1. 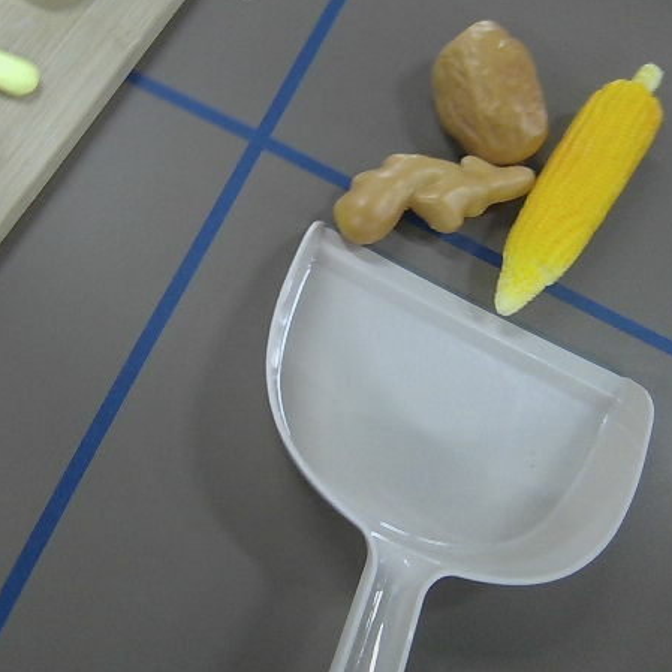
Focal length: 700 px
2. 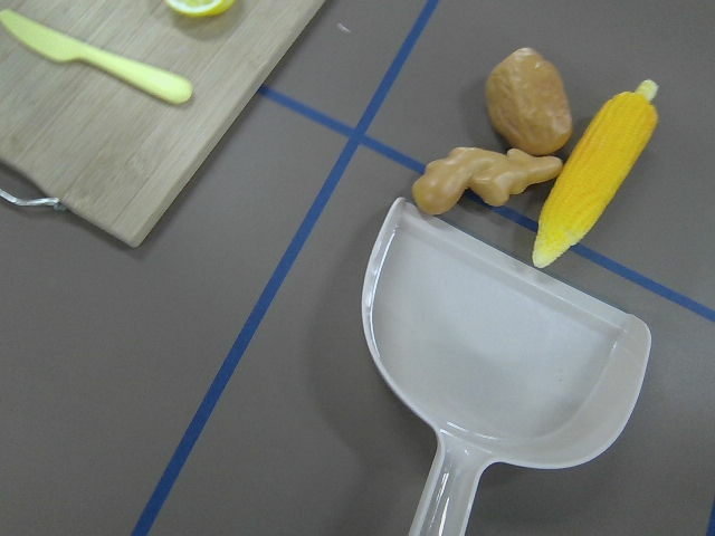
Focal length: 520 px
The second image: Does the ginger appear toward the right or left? right
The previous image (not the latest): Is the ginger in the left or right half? right
